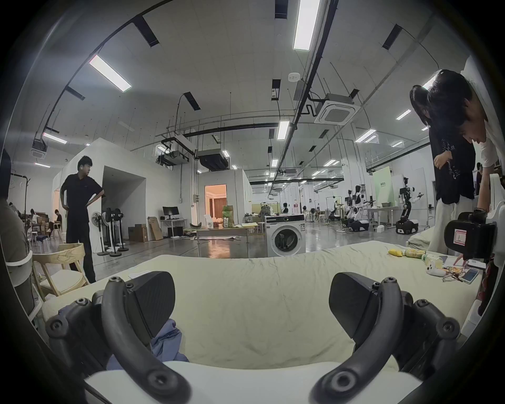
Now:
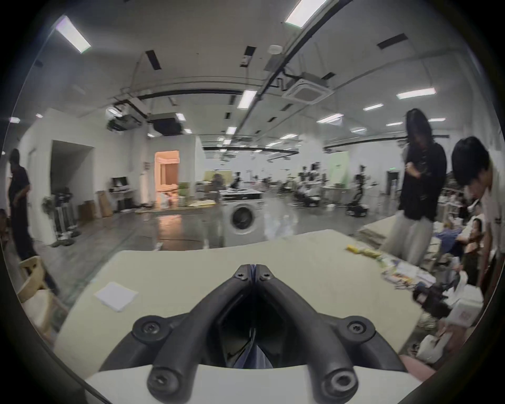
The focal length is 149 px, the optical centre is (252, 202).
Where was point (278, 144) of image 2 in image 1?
[322, 173]
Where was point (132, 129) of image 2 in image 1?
[181, 165]
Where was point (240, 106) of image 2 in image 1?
[278, 137]
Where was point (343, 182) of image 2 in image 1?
[389, 200]
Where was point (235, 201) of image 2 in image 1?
[277, 223]
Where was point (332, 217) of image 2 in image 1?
[382, 238]
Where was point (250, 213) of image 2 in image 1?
[294, 236]
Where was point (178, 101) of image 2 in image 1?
[221, 139]
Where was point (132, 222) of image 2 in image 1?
[181, 246]
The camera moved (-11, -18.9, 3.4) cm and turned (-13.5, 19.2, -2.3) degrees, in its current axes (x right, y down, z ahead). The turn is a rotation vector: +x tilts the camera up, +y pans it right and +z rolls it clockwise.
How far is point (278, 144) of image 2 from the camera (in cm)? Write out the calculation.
Match in image 1: (322, 173)
Lens distortion: too large to triangulate
Depth by eye ≈ 861.1 cm
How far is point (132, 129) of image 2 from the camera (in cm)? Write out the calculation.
Match in image 1: (181, 165)
Lens distortion: too large to triangulate
Depth by eye ≈ 449.3 cm
